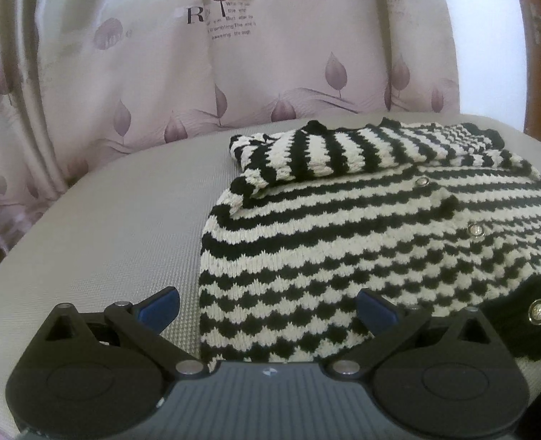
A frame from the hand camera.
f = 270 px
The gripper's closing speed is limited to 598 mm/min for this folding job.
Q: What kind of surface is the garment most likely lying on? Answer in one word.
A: Table
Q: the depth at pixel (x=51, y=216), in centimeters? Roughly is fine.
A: 37 centimetres
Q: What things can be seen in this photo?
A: A striped knit garment with buttons, a plain flat surface, leaf-patterned panels behind it and dark gripper fingers are in view.
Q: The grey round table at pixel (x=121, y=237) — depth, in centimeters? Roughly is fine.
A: 27 centimetres
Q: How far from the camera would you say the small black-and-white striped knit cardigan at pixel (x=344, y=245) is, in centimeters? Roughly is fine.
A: 20 centimetres
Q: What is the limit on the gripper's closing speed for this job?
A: The gripper's closing speed is limited to 598 mm/min.
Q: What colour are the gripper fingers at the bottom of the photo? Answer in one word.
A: Black
